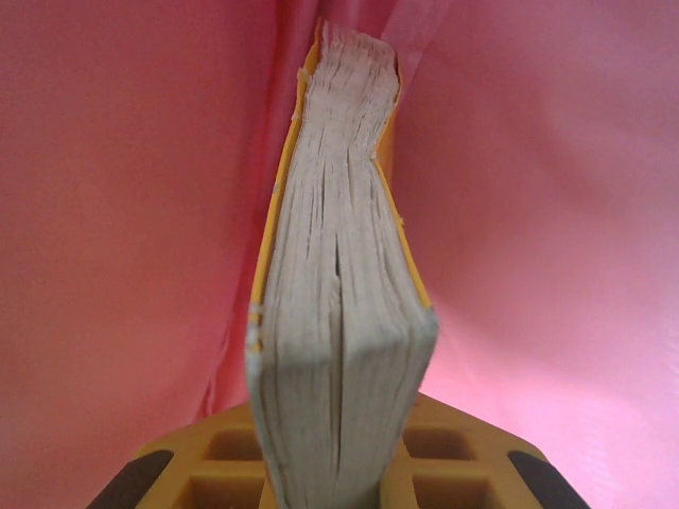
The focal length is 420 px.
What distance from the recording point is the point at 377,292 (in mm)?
53

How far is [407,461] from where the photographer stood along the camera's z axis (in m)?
0.060

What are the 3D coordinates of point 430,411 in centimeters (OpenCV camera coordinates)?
(1.7, 2.9, 7.5)

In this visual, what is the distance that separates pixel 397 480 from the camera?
56 millimetres

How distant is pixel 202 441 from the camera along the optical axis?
6.6 centimetres

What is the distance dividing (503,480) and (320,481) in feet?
0.081

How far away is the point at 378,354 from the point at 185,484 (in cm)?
3.3

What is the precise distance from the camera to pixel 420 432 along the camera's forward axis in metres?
0.072

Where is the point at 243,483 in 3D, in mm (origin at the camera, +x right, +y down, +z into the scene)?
(-13, 33, 59)

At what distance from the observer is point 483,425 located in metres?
0.071

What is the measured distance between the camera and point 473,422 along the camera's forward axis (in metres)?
0.072

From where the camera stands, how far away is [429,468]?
59mm

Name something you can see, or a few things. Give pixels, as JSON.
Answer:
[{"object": "yellow-covered book", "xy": [334, 318]}]
